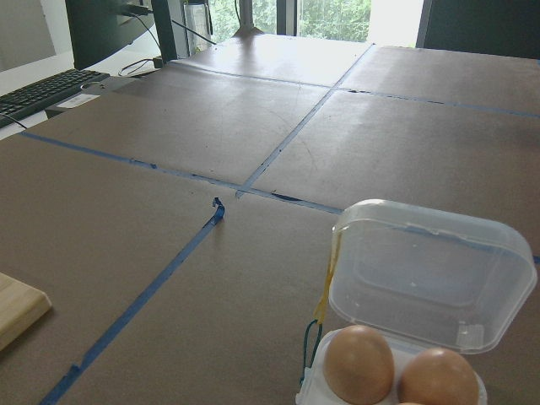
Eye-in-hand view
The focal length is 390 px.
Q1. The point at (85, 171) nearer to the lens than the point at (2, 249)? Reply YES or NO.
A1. NO

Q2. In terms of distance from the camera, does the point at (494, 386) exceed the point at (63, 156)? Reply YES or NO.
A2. NO

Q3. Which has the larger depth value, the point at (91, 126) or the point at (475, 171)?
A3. the point at (91, 126)

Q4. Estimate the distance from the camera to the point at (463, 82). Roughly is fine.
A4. 819 mm

